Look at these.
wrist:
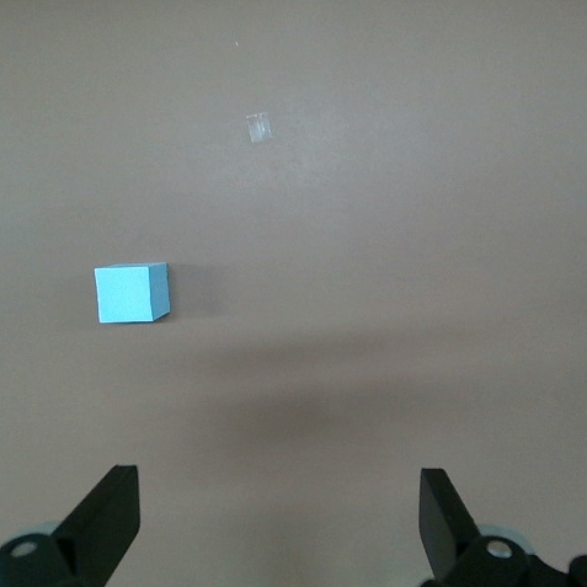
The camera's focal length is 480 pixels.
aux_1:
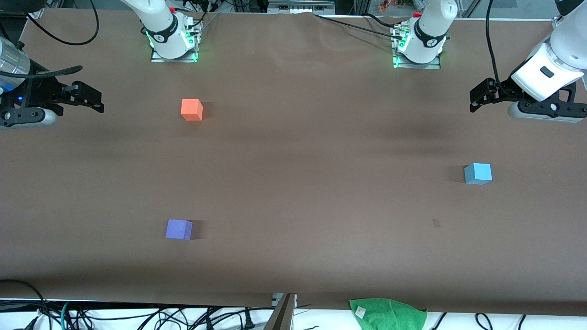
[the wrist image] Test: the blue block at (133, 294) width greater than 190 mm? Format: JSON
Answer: {"value": false}
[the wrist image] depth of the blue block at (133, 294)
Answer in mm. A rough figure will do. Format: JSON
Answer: {"value_mm": 514}
